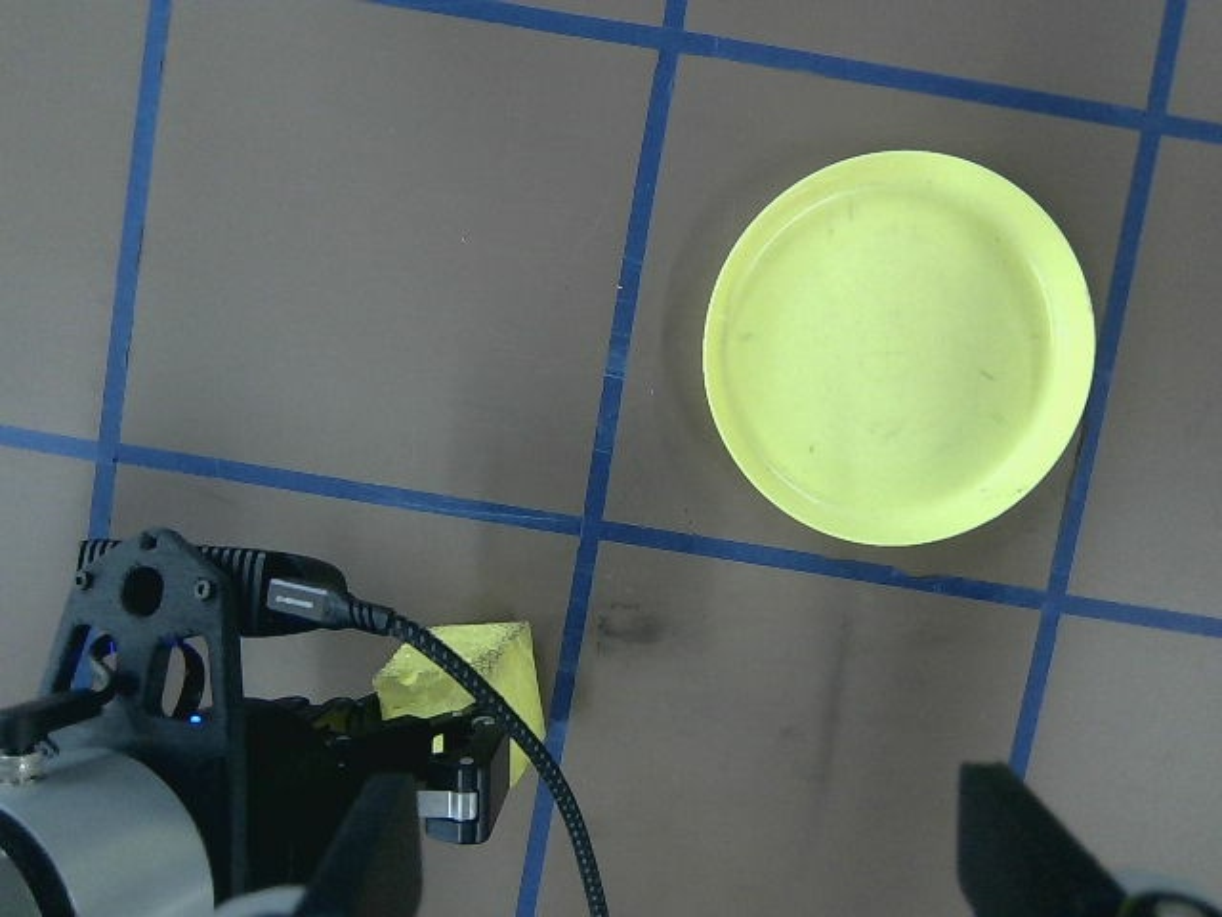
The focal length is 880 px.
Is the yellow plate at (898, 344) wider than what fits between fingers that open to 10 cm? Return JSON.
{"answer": true}
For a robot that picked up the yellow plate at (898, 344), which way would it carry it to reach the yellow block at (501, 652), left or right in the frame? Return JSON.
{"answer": "left"}
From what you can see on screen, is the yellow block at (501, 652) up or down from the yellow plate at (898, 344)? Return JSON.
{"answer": "down"}
